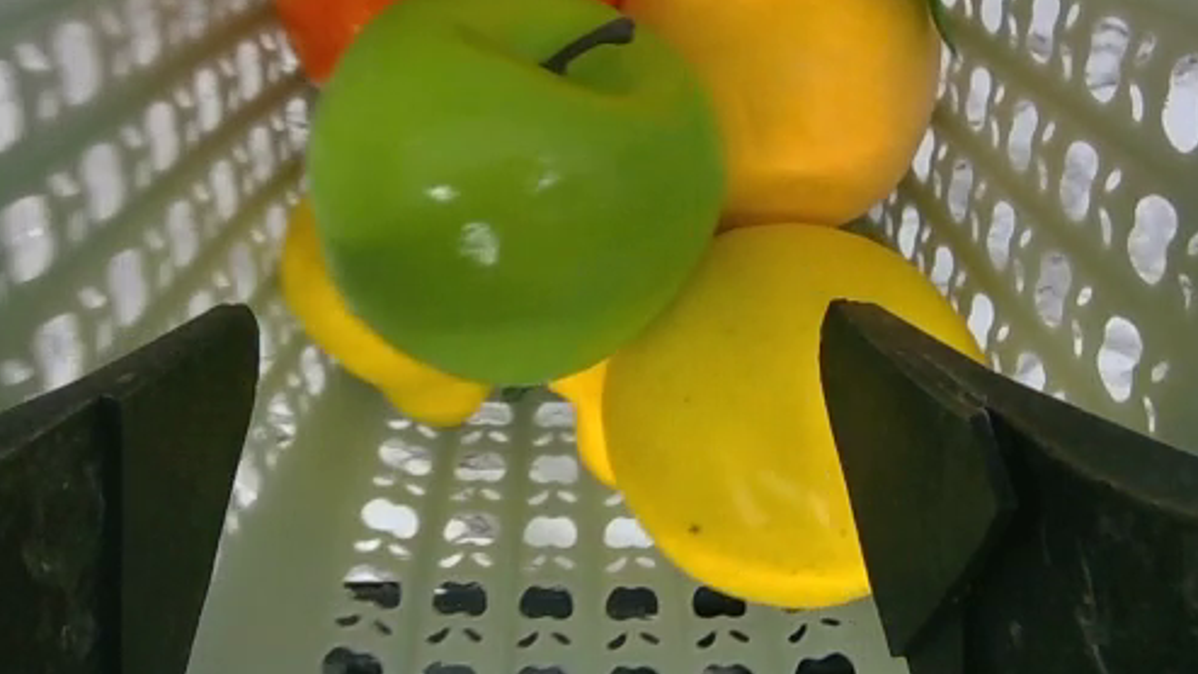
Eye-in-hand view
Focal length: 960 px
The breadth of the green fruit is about seven centimetres.
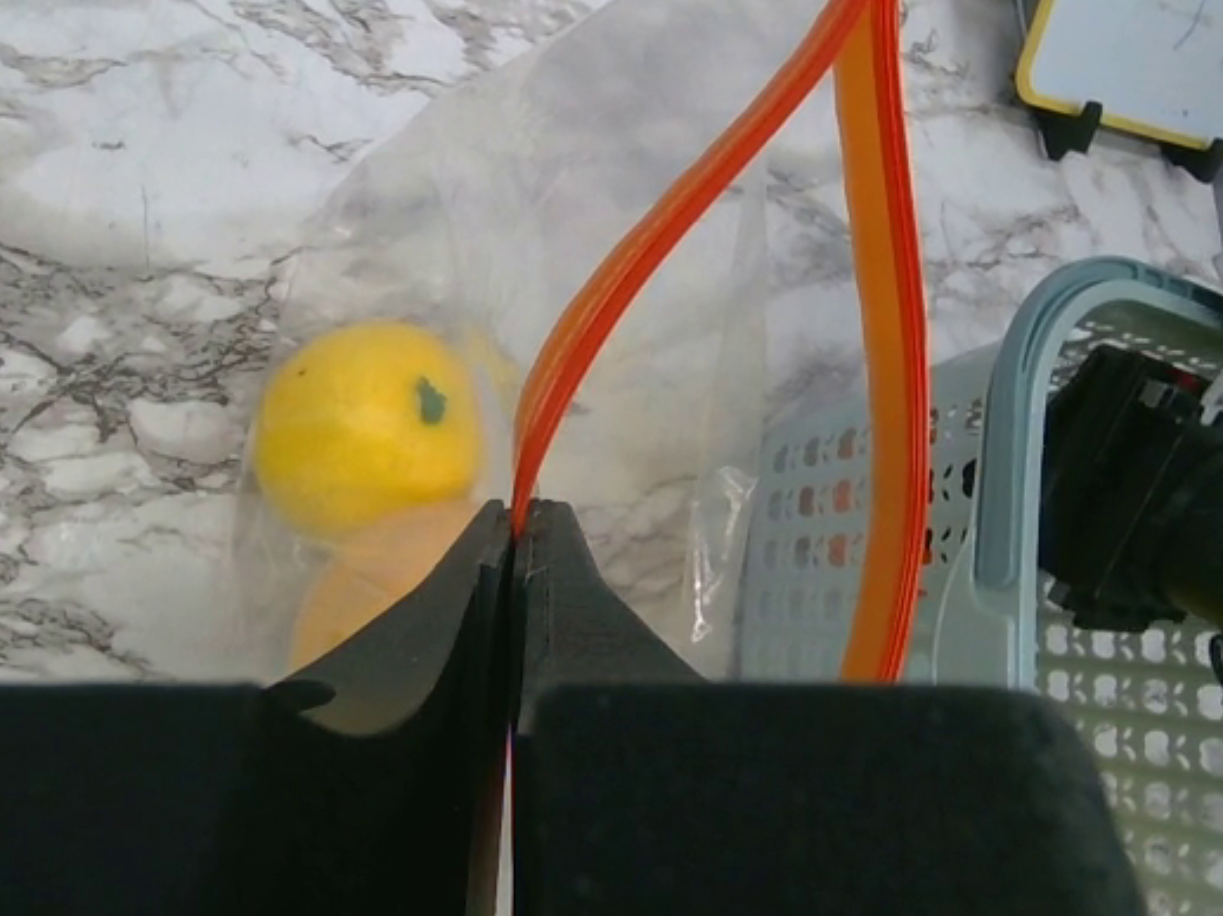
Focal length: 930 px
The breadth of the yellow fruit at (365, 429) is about eight centimetres.
